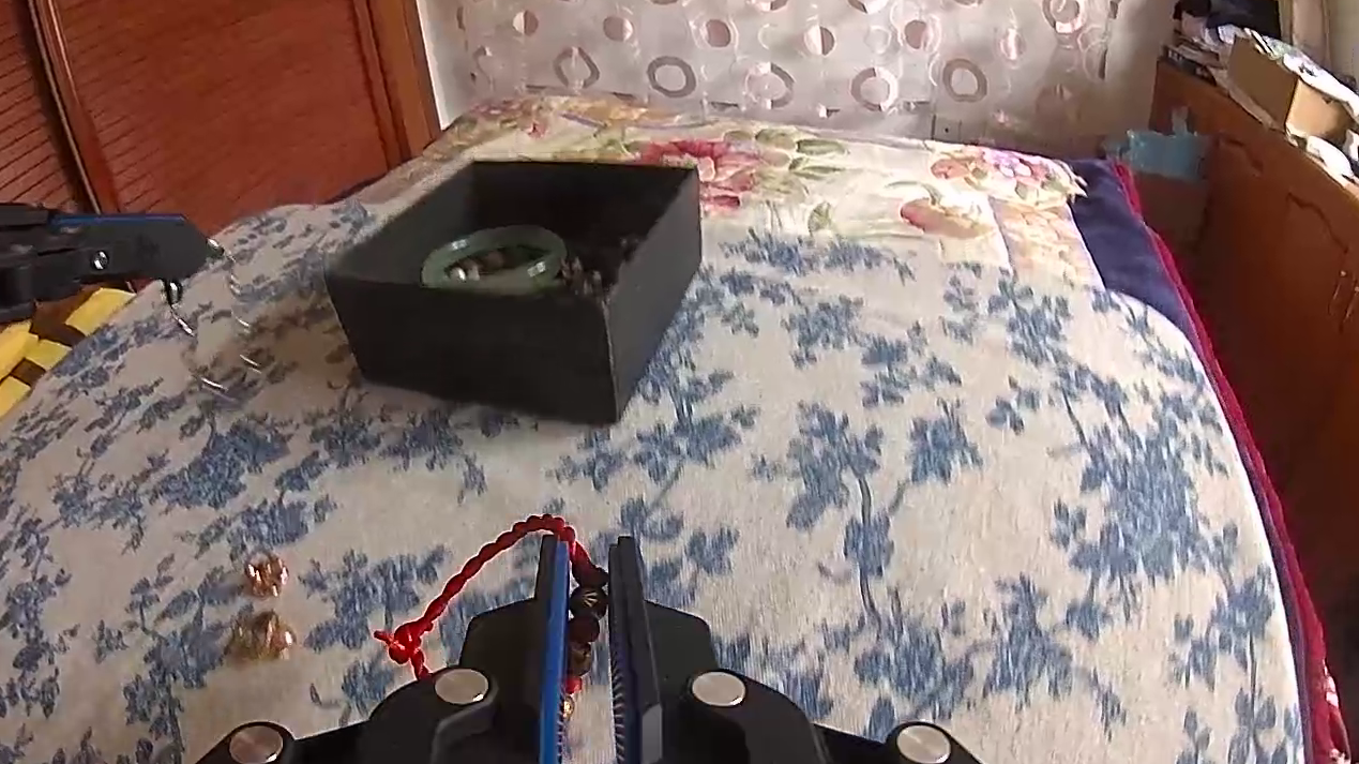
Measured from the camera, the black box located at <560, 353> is 0.24 meters away.
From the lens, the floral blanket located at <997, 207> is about 0.96 meters away.
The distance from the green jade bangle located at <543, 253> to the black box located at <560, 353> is 0.12 meters.
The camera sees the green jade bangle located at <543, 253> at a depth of 0.34 meters.
